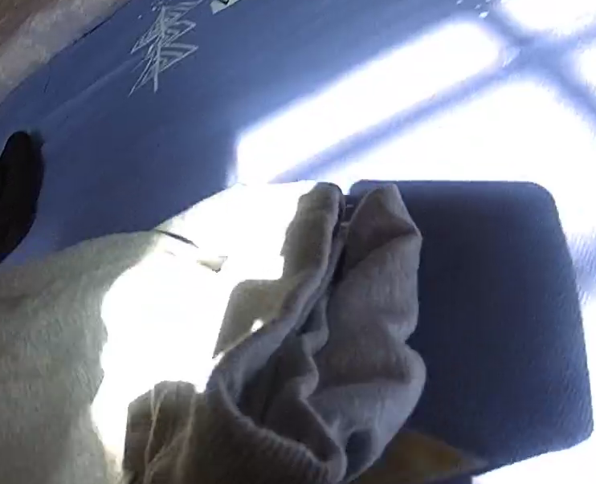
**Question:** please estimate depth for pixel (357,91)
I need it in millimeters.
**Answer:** 355 millimeters.

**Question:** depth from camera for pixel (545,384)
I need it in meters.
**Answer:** 0.178 meters.

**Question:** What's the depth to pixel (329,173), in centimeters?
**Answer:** 31.8 centimeters.

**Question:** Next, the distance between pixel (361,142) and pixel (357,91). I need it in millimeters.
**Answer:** 52 millimeters.

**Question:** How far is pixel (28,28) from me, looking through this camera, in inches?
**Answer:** 34.4 inches.

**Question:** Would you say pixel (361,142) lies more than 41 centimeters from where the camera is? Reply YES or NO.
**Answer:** NO.

